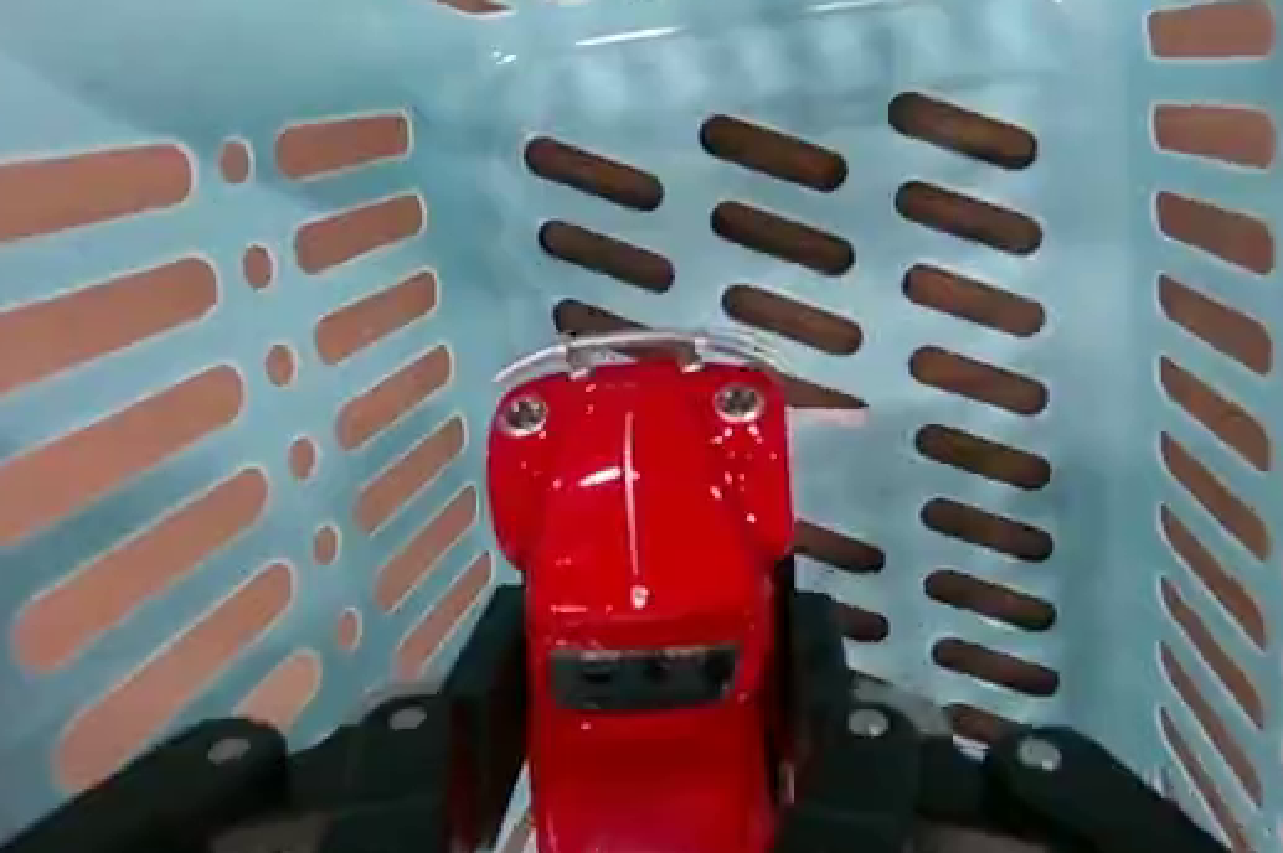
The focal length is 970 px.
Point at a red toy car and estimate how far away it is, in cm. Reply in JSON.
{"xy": [643, 536], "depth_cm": 13.0}
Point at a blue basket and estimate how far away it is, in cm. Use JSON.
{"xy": [986, 90], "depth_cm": 23.3}
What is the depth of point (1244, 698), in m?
0.20
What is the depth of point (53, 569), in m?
0.13
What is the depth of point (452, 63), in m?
0.23
